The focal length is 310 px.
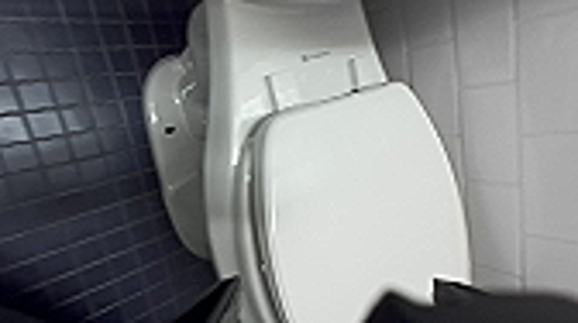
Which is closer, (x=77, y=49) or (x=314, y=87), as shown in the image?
(x=314, y=87)

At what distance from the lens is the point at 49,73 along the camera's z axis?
1.891 feet

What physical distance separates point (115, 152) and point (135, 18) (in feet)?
0.97

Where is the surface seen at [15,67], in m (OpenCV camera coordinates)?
(-0.482, -0.185, 0.546)

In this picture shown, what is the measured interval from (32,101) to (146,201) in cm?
28.2

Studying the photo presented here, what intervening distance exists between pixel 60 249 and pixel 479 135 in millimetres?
757

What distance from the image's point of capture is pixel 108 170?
64.5 cm

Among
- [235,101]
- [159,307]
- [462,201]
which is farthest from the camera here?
[159,307]

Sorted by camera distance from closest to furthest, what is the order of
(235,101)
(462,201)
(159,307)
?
1. (235,101)
2. (462,201)
3. (159,307)

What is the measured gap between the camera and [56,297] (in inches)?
23.46

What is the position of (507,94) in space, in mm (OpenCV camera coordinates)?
(284, -97, 389)

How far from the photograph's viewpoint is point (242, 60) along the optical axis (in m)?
0.35

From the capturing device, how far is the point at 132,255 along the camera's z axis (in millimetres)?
682

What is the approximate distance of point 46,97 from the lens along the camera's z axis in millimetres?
575

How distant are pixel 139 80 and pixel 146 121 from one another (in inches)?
3.66

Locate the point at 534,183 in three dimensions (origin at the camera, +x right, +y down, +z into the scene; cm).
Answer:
(31.0, 1.7, 37.8)

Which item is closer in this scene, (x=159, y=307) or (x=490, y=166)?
(x=490, y=166)

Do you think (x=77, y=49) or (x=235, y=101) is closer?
(x=235, y=101)

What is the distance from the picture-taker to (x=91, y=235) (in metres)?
0.63

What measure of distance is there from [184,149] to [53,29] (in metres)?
0.33

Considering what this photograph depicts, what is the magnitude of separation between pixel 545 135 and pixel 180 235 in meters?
0.69

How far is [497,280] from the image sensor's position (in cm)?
44.9

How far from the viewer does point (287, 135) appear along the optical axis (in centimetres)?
34.8
